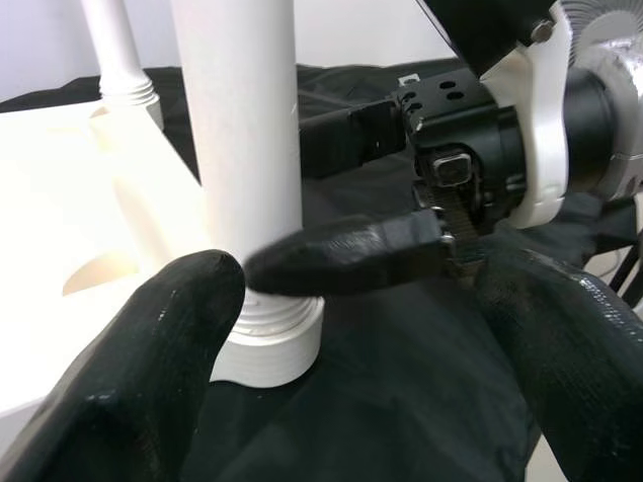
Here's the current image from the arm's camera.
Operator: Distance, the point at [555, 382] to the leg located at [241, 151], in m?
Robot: 0.109 m.
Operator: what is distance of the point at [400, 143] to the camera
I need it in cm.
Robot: 18.7 cm.
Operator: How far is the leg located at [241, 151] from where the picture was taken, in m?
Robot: 0.137 m.
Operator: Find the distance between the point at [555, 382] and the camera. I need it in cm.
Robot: 6.9 cm.
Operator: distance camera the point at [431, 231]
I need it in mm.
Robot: 125 mm.
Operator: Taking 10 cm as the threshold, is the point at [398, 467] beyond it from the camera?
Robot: Yep.
